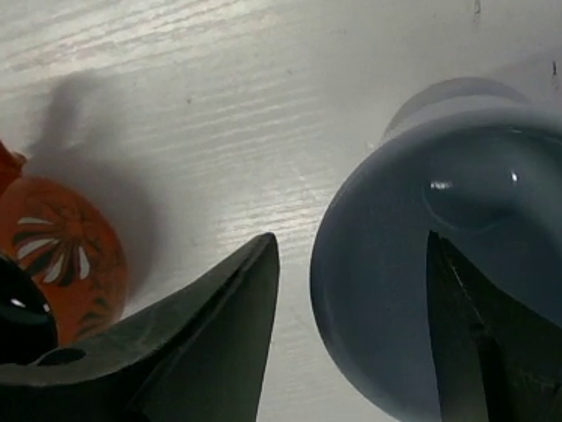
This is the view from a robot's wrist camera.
1. Is pixel [425, 228] out past 3 inches from the camera? Answer yes or no.
yes
2. Is pixel [273, 400] out past 7 inches from the camera? Answer yes or no.
yes
3. Is pixel [410, 281] out past 10 inches from the camera? Answer yes or no.
no
4. Is pixel [158, 318] out past 6 inches from the camera? Answer yes or no.
no
